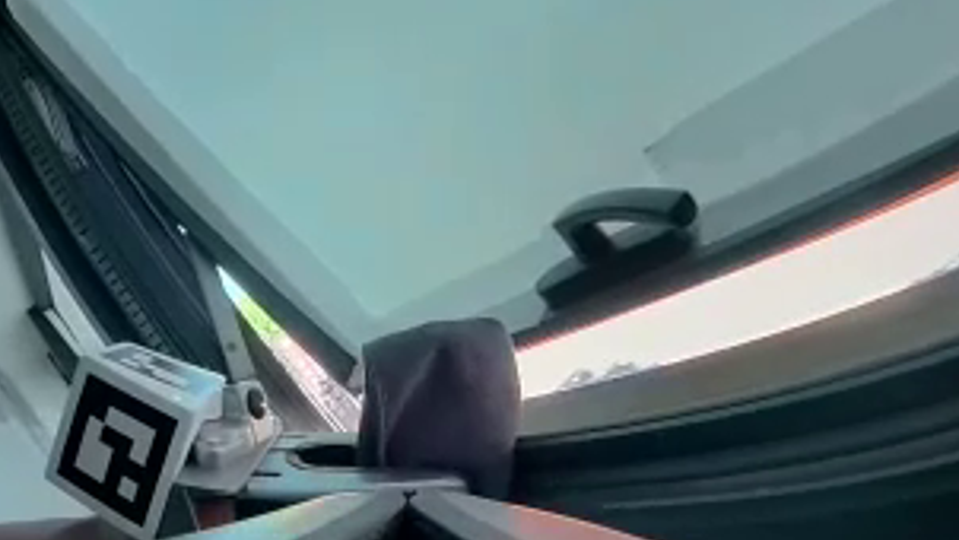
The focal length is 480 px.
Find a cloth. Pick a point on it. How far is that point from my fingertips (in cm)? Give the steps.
Where the fingertips would meet: pixel (393, 496), depth ≈ 10.7 cm
Cloth: pixel (442, 395), depth ≈ 23.5 cm
Ahead = object depth - fingertip depth = 23.5 - 10.7 = 12.8 cm
Right of the fingertips ≈ 1.7 cm
Down from the fingertips ≈ 0.9 cm
Straight-line distance = sqrt(ahead^2 + right^2 + down^2) = sqrt(12.8^2 + 1.7^2 + 0.9^2) = 12.9 cm
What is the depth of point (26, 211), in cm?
48.7
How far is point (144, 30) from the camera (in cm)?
44.6
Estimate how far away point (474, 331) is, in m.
0.247
